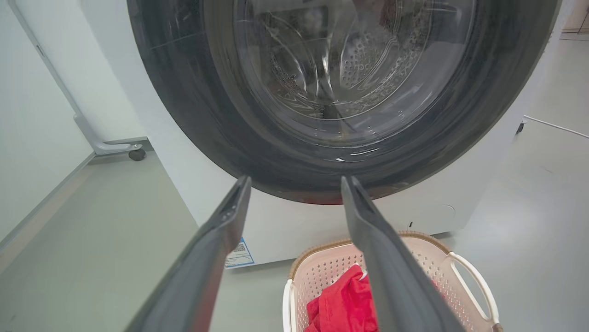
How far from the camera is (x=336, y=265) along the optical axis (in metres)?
0.467

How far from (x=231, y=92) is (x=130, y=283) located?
0.615 meters

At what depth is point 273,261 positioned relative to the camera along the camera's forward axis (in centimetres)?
60.2

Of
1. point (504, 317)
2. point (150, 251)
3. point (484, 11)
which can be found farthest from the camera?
point (150, 251)

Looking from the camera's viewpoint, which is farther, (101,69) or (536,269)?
(101,69)

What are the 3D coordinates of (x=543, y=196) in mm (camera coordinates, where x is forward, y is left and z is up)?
(664, -781, -61)

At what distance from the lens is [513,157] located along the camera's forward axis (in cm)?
81.7

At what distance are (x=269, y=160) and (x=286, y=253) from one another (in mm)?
297

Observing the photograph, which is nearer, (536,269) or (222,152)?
(222,152)

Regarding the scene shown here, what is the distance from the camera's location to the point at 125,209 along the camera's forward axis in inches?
32.13

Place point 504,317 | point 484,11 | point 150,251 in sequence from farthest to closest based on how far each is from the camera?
point 150,251, point 504,317, point 484,11

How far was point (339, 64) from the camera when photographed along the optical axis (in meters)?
0.332

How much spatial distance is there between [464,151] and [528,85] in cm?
13.1

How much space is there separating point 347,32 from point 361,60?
46 millimetres

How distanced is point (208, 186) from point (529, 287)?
28.51 inches

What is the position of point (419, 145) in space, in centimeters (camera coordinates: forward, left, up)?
(36.4, -20.3, 5.3)

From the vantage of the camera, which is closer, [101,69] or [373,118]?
[373,118]

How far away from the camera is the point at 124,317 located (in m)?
0.516

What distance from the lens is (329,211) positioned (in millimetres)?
459

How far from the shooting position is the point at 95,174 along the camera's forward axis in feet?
3.352

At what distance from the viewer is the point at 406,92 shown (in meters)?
0.354

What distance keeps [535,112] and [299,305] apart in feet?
4.755

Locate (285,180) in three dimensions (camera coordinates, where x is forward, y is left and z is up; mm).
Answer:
(363, 17, -6)
